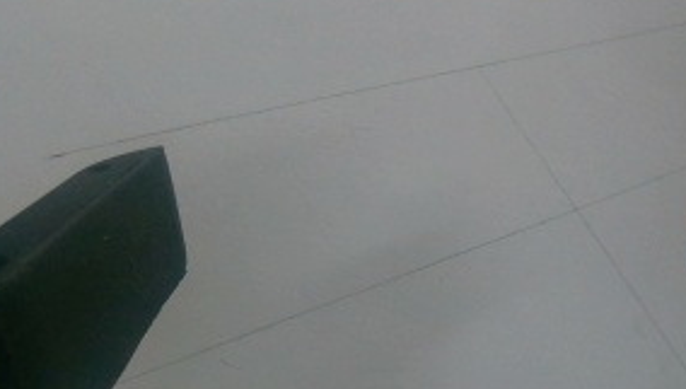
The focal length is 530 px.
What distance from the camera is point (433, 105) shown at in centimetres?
25.2

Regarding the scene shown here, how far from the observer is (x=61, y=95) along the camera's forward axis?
22.7cm

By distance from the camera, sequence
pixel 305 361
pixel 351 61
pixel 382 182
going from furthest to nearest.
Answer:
pixel 351 61, pixel 382 182, pixel 305 361

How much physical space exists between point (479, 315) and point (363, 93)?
0.117m

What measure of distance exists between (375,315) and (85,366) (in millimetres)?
131

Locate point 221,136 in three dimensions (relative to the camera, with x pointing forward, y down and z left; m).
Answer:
(0.226, -0.024, 0.050)

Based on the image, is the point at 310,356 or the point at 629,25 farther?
the point at 629,25

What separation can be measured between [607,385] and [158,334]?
0.163 metres

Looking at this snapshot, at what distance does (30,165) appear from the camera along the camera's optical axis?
0.208 metres

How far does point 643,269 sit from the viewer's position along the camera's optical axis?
0.216 metres

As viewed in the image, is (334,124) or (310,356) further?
(334,124)

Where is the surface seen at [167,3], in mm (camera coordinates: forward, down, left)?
(265, -91, 82)

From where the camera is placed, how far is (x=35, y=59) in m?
0.236

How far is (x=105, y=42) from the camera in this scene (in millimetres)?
246

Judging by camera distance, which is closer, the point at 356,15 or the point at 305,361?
the point at 305,361

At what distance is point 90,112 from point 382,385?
15.8 cm

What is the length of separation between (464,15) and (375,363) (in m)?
0.204

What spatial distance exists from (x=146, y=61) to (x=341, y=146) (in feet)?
0.309

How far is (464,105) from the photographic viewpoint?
0.255m

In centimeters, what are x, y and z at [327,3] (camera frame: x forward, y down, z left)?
(28.2, -10.0, 0.7)

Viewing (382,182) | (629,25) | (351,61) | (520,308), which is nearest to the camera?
(520,308)

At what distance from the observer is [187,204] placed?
0.679ft

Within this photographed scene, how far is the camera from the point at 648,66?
29.2cm
